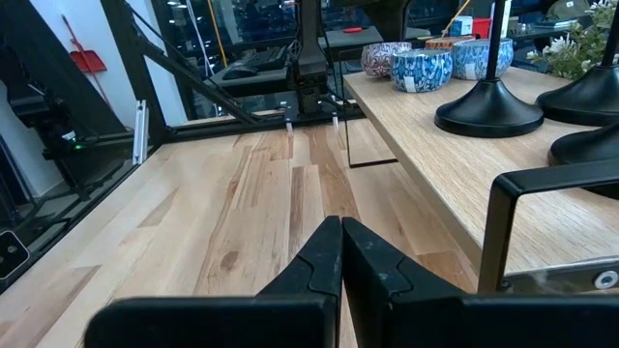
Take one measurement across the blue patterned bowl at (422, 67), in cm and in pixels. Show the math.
Physical size: about 6.2 cm
Edges: (391, 71), (451, 71)
Size in pixels = 451 - 391 = 60 px
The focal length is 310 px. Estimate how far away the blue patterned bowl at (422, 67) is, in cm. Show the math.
Distance from the camera = focal length * physical size / size in pixels = 310 * 6.2 / 60 = 32.0 cm
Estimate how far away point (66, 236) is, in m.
0.431
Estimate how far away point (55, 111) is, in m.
0.721
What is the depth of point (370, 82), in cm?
39.1
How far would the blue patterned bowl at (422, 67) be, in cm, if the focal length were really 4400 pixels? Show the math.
Distance from the camera = focal length * physical size / size in pixels = 4400 * 6.2 / 60 = 454.7 cm
